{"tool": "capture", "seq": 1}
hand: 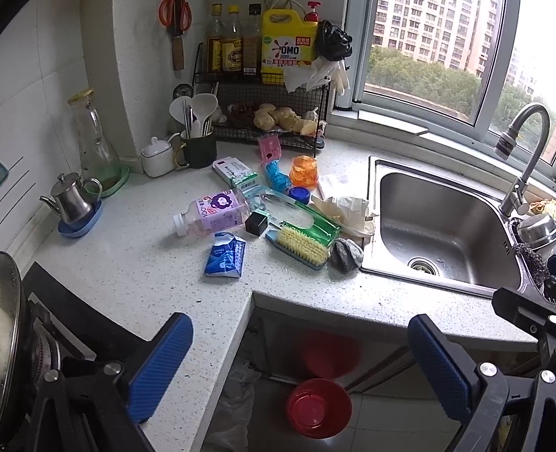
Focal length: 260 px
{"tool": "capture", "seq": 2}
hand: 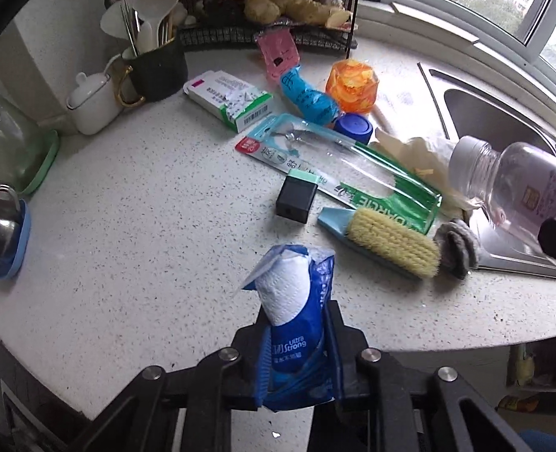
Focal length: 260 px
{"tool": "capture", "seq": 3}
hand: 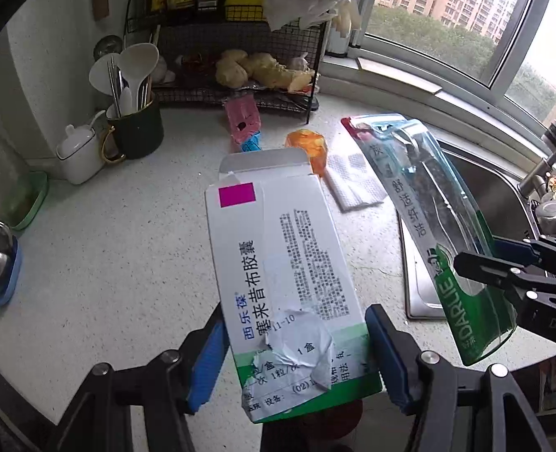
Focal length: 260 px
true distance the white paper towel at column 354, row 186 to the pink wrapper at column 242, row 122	212 millimetres.
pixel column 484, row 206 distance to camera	527 millimetres.
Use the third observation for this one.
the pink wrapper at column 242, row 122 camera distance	397 millimetres.
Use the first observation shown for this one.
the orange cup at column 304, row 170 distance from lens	512 millimetres.
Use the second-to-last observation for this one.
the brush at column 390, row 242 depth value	196 millimetres.
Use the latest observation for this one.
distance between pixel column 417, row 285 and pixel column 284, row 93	379 millimetres.
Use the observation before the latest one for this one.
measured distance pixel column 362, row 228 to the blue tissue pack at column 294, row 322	132 millimetres.
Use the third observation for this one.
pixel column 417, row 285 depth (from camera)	282 millimetres.
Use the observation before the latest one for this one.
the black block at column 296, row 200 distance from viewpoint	213 millimetres.
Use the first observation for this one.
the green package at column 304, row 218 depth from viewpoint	485 millimetres.
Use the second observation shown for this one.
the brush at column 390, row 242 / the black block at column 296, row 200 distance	87 millimetres.
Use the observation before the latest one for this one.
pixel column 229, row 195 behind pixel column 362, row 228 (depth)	46 millimetres.
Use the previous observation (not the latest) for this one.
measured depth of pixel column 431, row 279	206 millimetres.
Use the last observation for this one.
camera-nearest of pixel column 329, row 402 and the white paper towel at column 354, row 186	Pixel column 329, row 402.
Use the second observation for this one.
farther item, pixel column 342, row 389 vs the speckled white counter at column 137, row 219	The speckled white counter at column 137, row 219.
